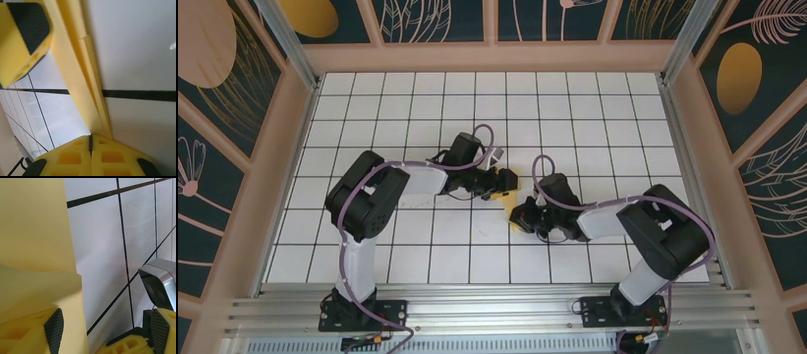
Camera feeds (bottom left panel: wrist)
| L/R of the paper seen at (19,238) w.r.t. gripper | Left |
